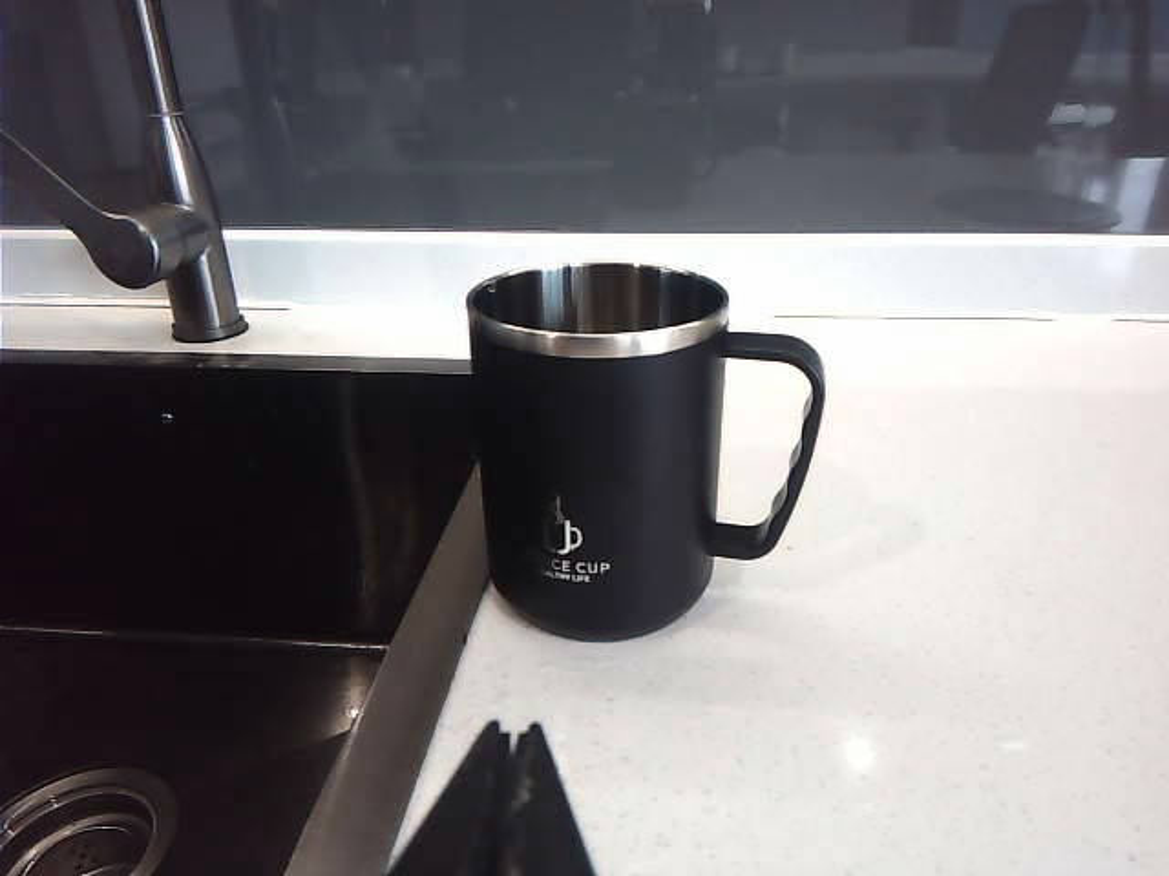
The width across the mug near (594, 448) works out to 0.10 metres.
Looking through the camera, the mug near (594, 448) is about 0.24 metres away.
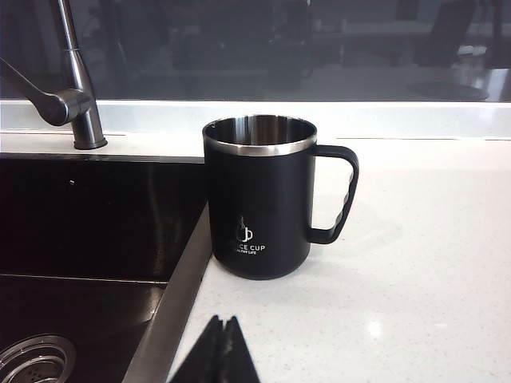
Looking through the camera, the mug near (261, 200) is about 0.24 metres away.
